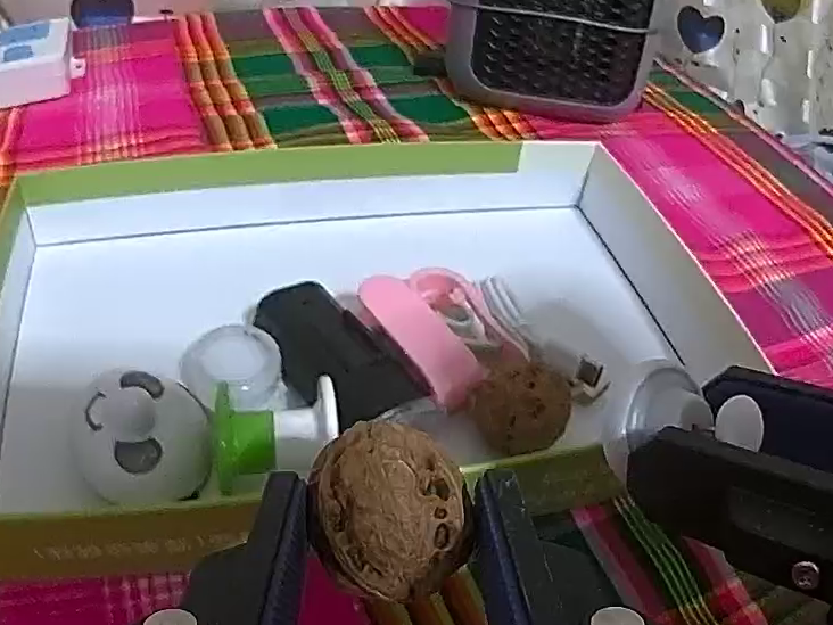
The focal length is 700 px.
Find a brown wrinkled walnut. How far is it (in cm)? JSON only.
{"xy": [387, 510], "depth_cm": 10.7}
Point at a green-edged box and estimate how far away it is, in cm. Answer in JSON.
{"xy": [117, 542], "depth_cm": 15.3}
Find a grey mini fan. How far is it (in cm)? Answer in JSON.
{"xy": [555, 7], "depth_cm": 33.8}
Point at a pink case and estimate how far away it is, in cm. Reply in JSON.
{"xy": [419, 331], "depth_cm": 21.2}
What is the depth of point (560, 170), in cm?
29.3
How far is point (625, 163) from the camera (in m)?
0.359
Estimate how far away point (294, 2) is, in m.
0.487
